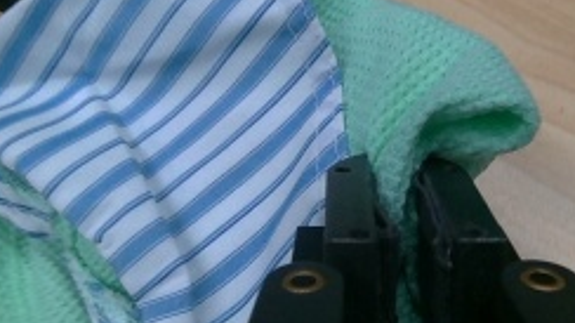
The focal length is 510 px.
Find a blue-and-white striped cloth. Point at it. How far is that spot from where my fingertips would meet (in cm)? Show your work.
Where the fingertips would meet: pixel (390, 192), depth ≈ 11.2 cm
Blue-and-white striped cloth: pixel (130, 111), depth ≈ 12.0 cm
Ahead = object depth - fingertip depth = 12.0 - 11.2 = 0.8 cm
Right of the fingertips ≈ -6.0 cm
Down from the fingertips ≈ -1.8 cm
Distance = √(ahead² + right² + down²) = √(0.8² + (-6.0)² + (-1.8)²) = 6.3 cm
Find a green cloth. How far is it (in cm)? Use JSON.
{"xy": [439, 100], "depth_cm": 9.2}
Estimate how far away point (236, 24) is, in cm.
10.9
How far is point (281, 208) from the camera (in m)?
0.113
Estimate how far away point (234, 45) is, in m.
0.112
